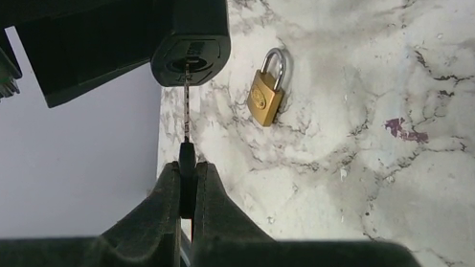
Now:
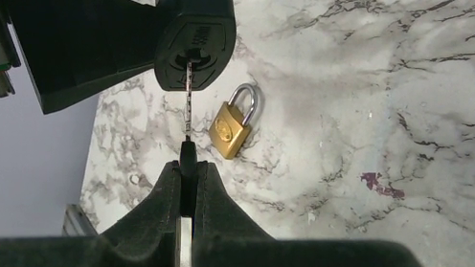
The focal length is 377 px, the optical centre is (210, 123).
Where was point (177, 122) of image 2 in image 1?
[223, 98]
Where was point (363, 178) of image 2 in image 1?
[387, 126]
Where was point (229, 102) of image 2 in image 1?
[261, 70]
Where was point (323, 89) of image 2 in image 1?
[343, 40]
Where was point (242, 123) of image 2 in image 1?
[274, 89]
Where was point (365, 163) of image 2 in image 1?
[388, 109]
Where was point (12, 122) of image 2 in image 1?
[90, 119]
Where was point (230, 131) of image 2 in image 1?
[263, 98]
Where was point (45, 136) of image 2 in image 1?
[119, 129]
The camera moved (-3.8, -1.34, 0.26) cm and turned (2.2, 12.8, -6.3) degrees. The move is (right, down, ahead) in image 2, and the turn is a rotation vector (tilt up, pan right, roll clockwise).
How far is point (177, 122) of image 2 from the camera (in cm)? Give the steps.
Match in image 1: (223, 98)
Lens distortion: small
Corrected for the turn = (223, 98) rotated by (-2.2, -12.8, 6.3) degrees = (140, 109)
Shift in x = 140 − 177 = -37 px
Pixels from centre = 140 − 210 = -70 px
Depth = (focal length × move right − pixels from centre × move ahead) ÷ shift = (377 × (-3.8) − (-70) × 0.26) ÷ (-37) = (-1432.6 − (-18.2)) ÷ (-37) = -1414.4 ÷ (-37) = 38.2 cm
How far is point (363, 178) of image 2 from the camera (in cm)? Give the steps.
Match in image 1: (387, 126)
Lens distortion: small
Corrected for the turn = (387, 126) rotated by (-2.2, -12.8, 6.3) degrees = (291, 153)
Shift in x = 291 − 363 = -72 px
Pixels from centre = 291 − 210 = 81 px
Depth = (focal length × move right − pixels from centre × move ahead) ÷ shift = (377 × (-3.8) − 81 × 0.26) ÷ (-72) = (-1432.6 − 21.06) ÷ (-72) = -1453.66 ÷ (-72) = 20.2 cm
